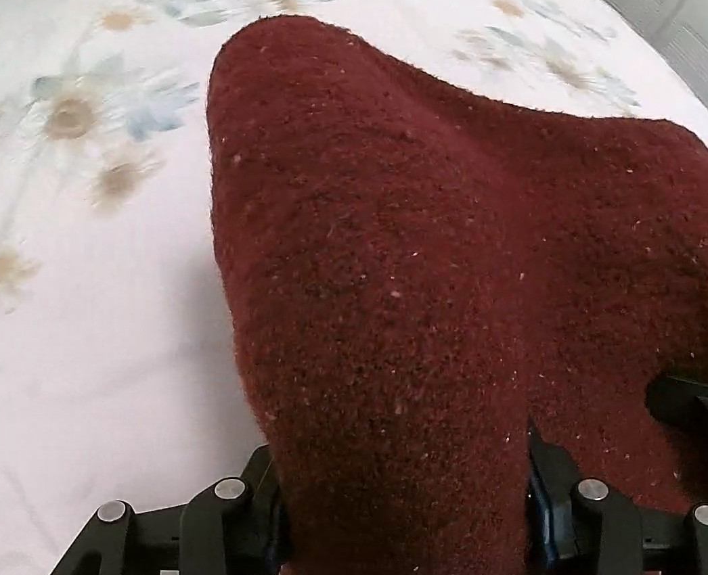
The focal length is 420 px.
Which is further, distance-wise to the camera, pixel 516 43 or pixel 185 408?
pixel 516 43

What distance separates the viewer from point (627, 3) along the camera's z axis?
1.133 meters

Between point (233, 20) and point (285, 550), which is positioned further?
point (233, 20)

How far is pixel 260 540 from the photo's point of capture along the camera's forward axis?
0.067 meters

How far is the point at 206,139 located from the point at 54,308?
0.169m

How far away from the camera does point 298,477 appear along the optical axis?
0.078 m

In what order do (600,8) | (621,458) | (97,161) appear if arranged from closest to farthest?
(621,458)
(97,161)
(600,8)

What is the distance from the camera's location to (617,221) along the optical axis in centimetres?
14.2

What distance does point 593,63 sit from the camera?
1.632 feet

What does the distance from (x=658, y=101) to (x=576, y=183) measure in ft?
1.926

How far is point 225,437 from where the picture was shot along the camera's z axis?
8.37 inches

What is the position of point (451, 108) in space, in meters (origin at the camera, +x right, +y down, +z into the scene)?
(0.035, -0.069, 0.146)

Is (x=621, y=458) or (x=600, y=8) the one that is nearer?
(x=621, y=458)

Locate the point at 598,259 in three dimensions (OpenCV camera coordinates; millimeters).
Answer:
(92, -11, 140)

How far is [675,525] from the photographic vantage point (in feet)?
0.181

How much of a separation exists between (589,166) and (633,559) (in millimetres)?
158

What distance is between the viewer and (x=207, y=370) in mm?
228

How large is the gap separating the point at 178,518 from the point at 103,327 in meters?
0.196

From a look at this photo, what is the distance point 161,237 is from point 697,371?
0.994 ft

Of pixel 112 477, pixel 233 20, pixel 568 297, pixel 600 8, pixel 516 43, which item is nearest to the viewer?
pixel 568 297

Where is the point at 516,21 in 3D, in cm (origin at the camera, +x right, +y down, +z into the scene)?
(23.1, -41.2, 50.9)

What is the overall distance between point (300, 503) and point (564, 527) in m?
0.054

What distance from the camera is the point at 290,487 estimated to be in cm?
7.8
